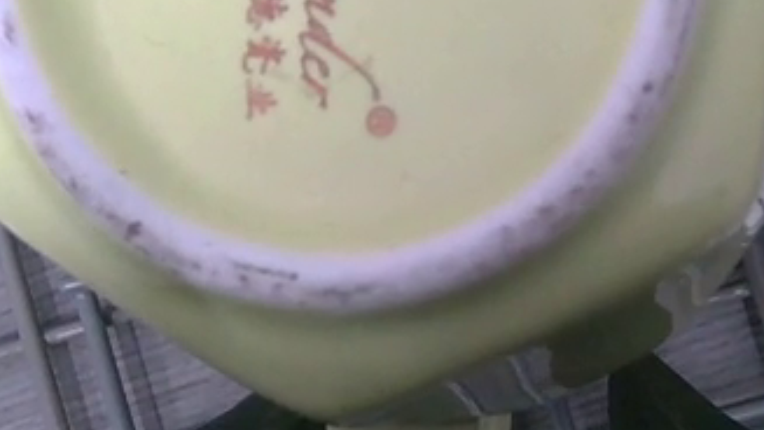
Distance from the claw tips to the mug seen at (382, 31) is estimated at 10 centimetres.
